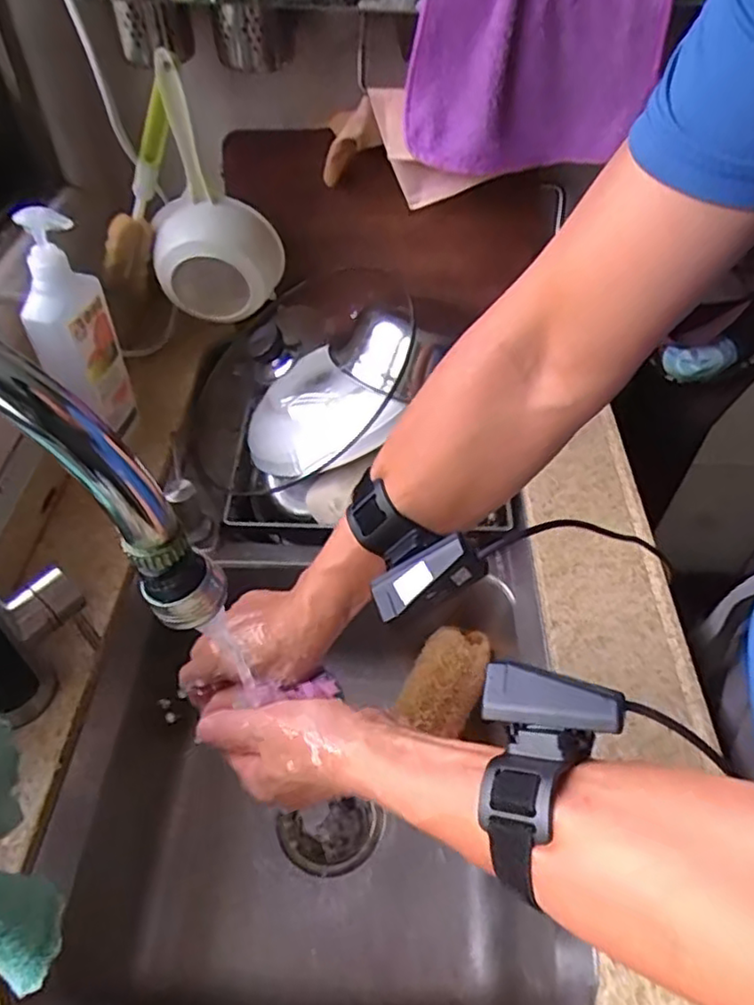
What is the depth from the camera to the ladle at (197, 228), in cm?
67.2
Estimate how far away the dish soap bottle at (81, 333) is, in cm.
59.6
